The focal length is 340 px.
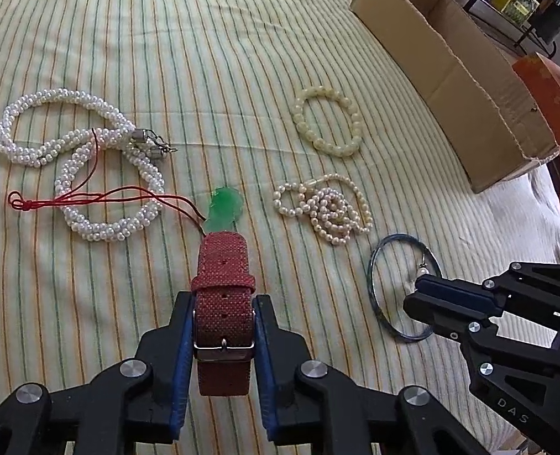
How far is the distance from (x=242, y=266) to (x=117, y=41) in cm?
19.1

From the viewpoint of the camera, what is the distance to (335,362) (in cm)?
16.9

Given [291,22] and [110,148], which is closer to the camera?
[110,148]

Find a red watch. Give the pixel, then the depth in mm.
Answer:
[224, 299], 111 mm

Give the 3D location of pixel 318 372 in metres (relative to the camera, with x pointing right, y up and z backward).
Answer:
(0.011, -0.036, -0.079)

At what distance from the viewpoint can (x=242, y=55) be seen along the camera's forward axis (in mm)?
230

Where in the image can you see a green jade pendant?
[225, 203]

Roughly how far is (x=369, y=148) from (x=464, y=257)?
0.369 ft

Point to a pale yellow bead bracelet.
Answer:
(327, 123)

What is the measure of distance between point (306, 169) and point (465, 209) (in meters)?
0.15

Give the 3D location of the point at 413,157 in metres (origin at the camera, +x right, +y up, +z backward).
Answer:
(0.108, 0.054, -0.255)

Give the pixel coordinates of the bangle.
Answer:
(377, 278)

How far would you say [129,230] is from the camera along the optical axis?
15.0 cm

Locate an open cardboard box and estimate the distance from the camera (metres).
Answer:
(451, 73), 0.255 metres

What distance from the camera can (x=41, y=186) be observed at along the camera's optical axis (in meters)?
0.14

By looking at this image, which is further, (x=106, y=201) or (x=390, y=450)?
(x=106, y=201)

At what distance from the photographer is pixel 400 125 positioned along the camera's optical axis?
0.871 ft

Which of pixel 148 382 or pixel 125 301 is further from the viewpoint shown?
pixel 125 301

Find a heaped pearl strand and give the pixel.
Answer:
(327, 208)

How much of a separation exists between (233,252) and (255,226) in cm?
5.6

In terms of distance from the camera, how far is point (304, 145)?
21.6 cm

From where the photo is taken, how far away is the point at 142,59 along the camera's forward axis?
0.20m

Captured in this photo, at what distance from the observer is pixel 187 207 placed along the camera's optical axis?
17.0 cm
